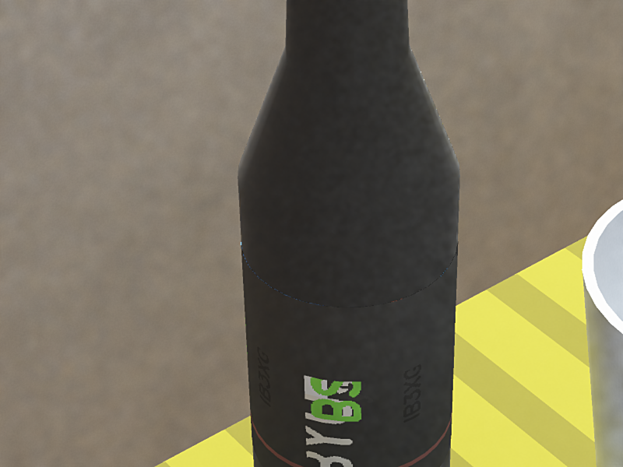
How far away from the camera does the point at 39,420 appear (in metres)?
0.960

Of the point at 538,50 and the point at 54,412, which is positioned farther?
the point at 538,50

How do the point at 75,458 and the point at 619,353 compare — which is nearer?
the point at 619,353

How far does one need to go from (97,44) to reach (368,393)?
0.377 meters

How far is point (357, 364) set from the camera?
1.700 feet

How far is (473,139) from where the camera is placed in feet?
3.498

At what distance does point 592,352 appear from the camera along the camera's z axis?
0.533m

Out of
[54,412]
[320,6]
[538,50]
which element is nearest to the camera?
[320,6]

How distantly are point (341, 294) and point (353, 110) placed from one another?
0.172 ft

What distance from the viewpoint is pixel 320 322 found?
1.674 ft

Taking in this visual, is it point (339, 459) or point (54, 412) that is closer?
point (339, 459)

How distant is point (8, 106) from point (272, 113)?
1.232 feet

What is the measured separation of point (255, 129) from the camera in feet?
1.654

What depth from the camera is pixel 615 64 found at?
43.85 inches

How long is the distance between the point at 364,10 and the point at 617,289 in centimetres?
13.9

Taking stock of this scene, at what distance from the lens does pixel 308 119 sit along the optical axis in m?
0.484

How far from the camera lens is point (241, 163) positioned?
514mm

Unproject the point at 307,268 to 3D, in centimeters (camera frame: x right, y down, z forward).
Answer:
(-0.1, 0.9, 50.0)

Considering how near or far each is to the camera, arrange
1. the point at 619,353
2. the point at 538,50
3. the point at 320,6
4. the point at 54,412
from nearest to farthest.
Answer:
the point at 320,6 → the point at 619,353 → the point at 54,412 → the point at 538,50

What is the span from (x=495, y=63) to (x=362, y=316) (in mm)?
556

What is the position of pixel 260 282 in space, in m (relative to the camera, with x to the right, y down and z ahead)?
(-0.014, 0.013, 0.516)

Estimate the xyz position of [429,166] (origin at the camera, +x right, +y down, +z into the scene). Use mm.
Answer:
(31, -17, 495)

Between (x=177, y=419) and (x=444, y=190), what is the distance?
0.548 m
